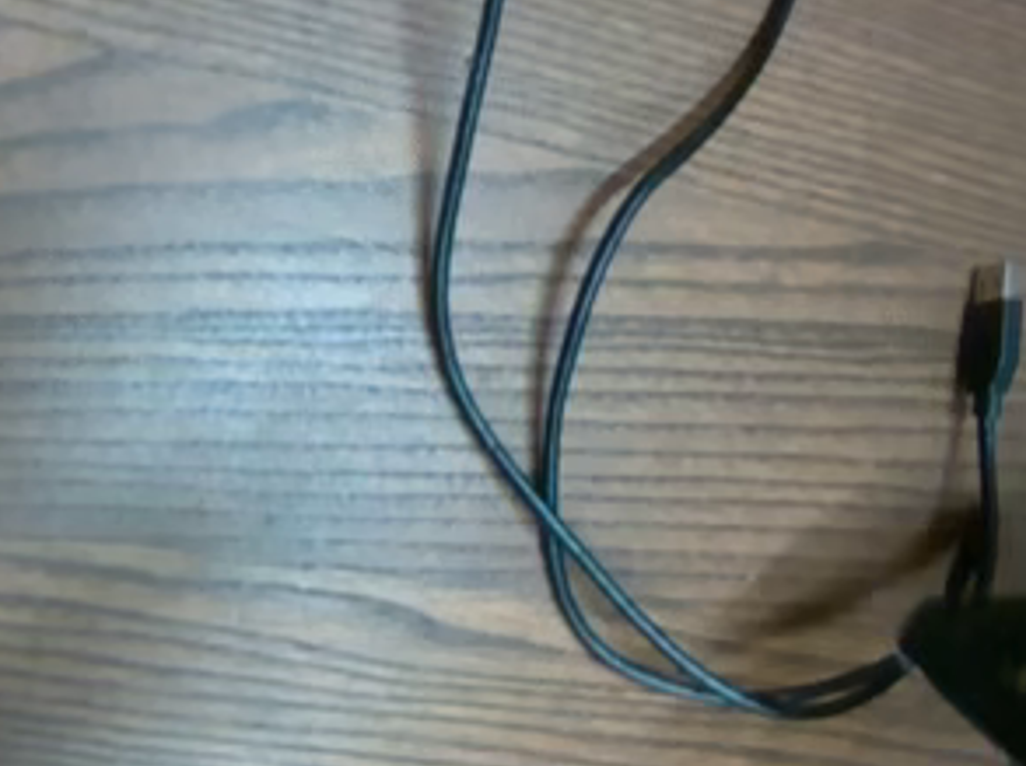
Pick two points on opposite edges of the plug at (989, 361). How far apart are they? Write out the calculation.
Real size: about 4.8 cm
Edges: (989, 267), (989, 417)
Size in pixels = 417 - 267 = 150 px
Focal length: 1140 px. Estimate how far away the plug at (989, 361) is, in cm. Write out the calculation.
Depth = focal length * real size / size in pixels = 1140 * 4.8 / 150 = 36.5 cm
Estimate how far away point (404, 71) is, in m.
0.296
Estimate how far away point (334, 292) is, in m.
0.294
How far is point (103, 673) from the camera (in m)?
0.282
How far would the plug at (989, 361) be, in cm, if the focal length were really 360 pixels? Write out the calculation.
Depth = focal length * real size / size in pixels = 360 * 4.8 / 150 = 11.5 cm
